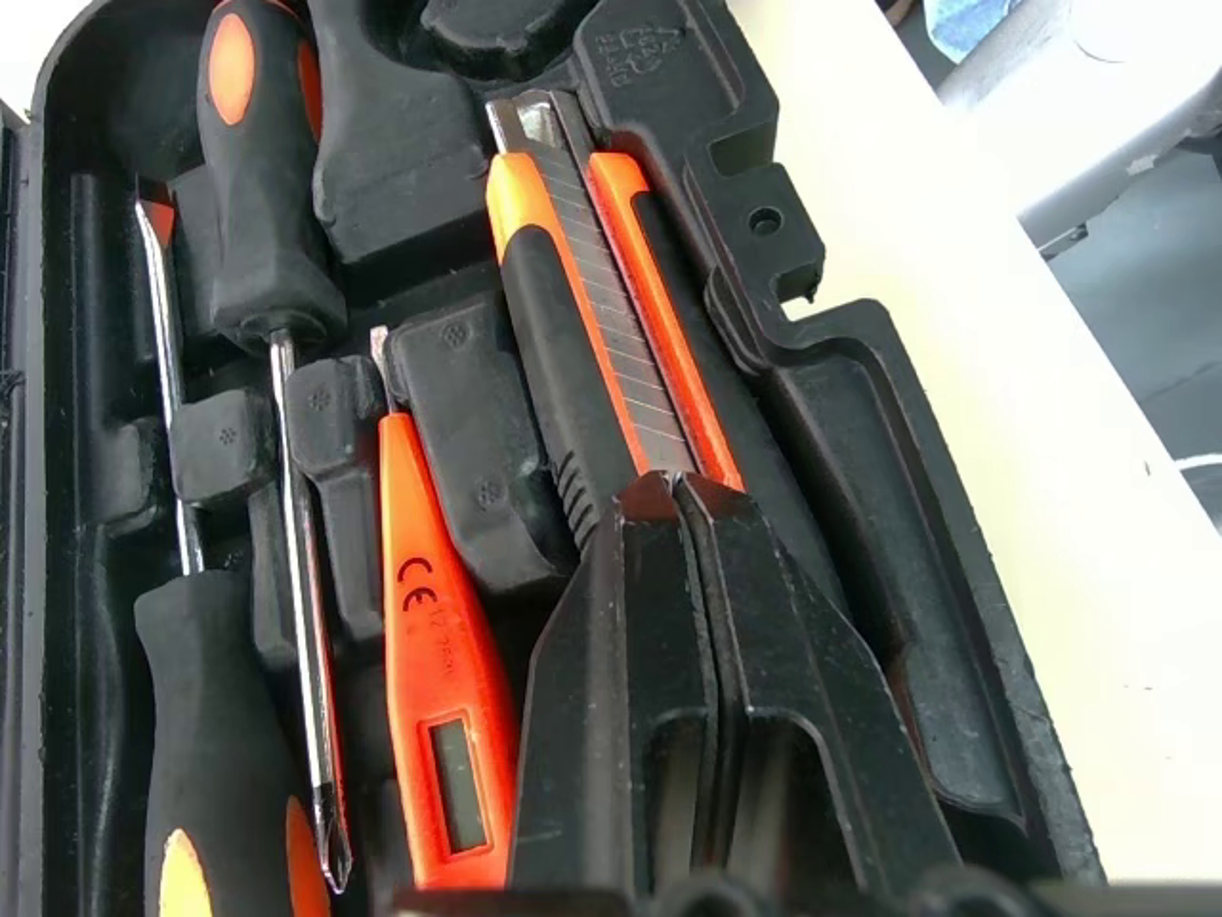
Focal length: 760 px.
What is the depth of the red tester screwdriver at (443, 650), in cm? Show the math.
Physical size: about 1.5 cm
Edge pixels: (386, 658), (492, 645)
Apparent size = sqrt((492 - 386)^2 + (658 - 645)^2) = 107 px
Depth = focal length * physical size / apparent size = 760 * 1.5 / 107 = 10.7 cm
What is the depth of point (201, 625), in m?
0.12
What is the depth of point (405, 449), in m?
0.12
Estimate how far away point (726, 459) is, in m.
0.11
